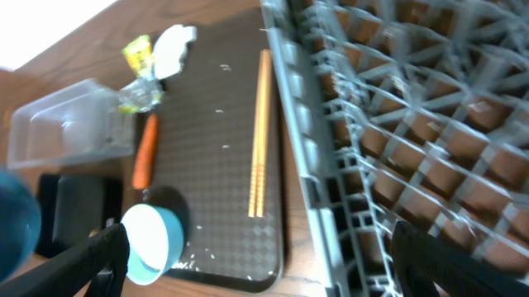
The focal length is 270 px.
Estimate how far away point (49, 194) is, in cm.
63.2
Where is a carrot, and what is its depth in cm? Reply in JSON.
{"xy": [142, 176], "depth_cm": 47.1}
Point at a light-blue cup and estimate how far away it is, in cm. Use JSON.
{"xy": [151, 223], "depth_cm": 44.5}
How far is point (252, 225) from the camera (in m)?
0.376
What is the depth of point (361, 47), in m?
0.315
